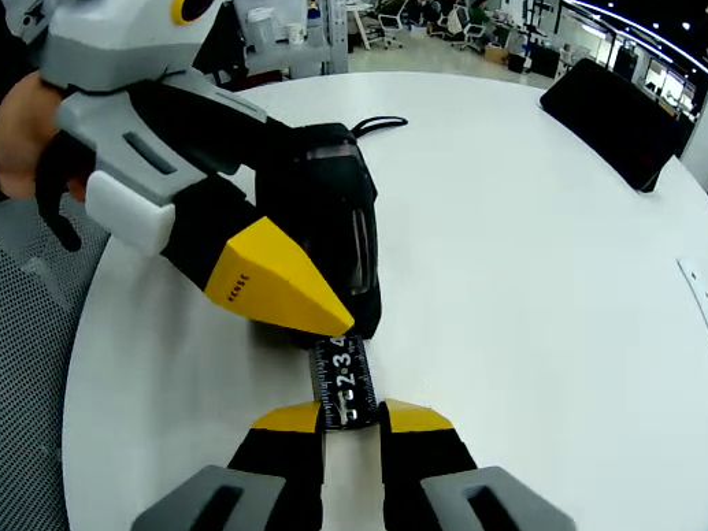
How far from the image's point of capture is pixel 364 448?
0.111 meters

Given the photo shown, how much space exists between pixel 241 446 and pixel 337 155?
0.332ft

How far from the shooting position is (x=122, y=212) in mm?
64

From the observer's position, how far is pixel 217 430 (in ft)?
0.375

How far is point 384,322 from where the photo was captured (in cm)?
15.0

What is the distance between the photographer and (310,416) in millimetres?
92

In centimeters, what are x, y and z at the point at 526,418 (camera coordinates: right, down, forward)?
(8.8, 7.6, 11.3)

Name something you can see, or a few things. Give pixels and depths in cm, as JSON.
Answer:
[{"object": "case", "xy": [326, 223], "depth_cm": 9.6}]

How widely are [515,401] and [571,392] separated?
0.040 m

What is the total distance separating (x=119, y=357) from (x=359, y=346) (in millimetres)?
153

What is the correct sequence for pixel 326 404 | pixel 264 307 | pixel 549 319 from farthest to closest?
pixel 549 319 > pixel 326 404 > pixel 264 307

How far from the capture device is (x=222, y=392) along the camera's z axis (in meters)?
0.127

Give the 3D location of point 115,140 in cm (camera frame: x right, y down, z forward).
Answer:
(-7.6, -4.1, 6.4)

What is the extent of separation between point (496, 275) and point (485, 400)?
77 mm

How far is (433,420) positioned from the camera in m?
0.086

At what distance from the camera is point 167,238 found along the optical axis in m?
0.075

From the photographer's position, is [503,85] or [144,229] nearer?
[144,229]

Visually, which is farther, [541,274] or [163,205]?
[541,274]
